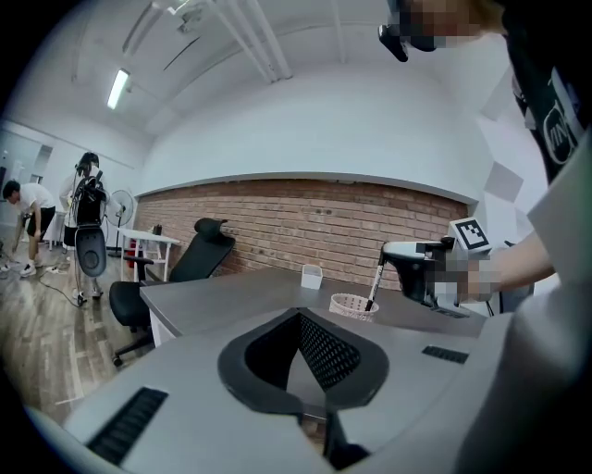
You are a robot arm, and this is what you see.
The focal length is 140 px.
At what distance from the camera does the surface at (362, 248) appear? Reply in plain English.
In camera coordinates, the surface at (362, 248) has a depth of 87.3 cm.
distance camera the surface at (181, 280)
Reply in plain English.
The depth of the surface at (181, 280) is 88.0 cm.
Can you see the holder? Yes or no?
yes
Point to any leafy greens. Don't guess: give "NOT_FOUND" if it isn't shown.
NOT_FOUND
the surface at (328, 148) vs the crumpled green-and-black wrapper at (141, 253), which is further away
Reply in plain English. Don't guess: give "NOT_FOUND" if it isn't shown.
NOT_FOUND
